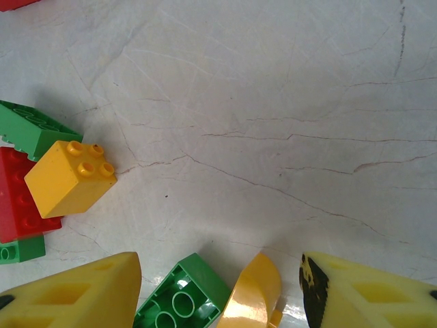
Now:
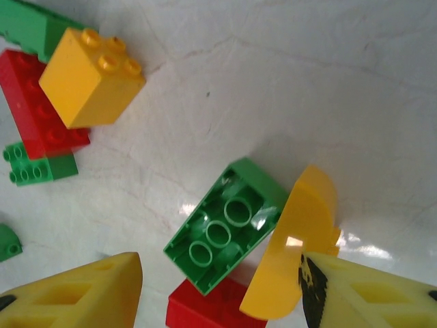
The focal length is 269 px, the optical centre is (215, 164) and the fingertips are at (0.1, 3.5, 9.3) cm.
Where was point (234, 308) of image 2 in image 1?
out of view
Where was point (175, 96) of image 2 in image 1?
[140, 194]
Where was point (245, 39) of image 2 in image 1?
[196, 158]
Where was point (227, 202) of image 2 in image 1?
[174, 295]
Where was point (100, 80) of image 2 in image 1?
[77, 183]
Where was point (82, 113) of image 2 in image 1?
[58, 206]
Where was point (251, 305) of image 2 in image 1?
out of view
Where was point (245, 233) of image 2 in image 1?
[190, 323]
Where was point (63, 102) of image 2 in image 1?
[42, 197]
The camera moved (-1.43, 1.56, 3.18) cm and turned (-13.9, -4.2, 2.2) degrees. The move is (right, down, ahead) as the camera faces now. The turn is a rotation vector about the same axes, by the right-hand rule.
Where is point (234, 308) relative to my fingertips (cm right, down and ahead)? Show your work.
Match in image 1: out of view, so can't triangulate
Estimated depth ~ 13.4 cm
Right of the camera = (x - centre x) * depth / focal length = (234 - 215) * 13.4 / 269 = 0.9 cm
Down from the camera = (y - centre y) * depth / focal length = (308 - 164) * 13.4 / 269 = 7.2 cm
Offset = (right, down, depth) - fingertips = (0.9, 7.2, 13.4) - (0.1, 3.5, 9.3) = (0.8, 3.7, 4.1) cm
Between the fingers? no
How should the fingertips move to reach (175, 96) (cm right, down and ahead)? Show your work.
Match in image 1: (140, 194)
Lens distortion: small
Corrected for the turn = (140, 194) rotated by (13.9, 4.2, -2.2) degrees = (161, 131)
Parallax in y = 131 - 96 = 35 px
Pixels from centre = 131 - 164 = -33 px
Depth = (focal length * move down - pixels from centre * move ahead) / parallax = (269 * 1.56 - (-33) * 3.18) / 35 = (419.64 - (-104.94)) / 35 = 524.58 / 35 = 15.0 cm
Right of the camera = (x - centre x) * depth / focal length = (175 - 215) * 15.0 / 269 = -2.2 cm
Down from the camera = (y - centre y) * depth / focal length = (96 - 164) * 15.0 / 269 = -3.8 cm
Offset = (right, down, depth) - fingertips = (-2.2, -3.8, 15.0) - (0.1, 3.5, 9.3) = (-2.3, -7.3, 5.7) cm
Between the fingers? no
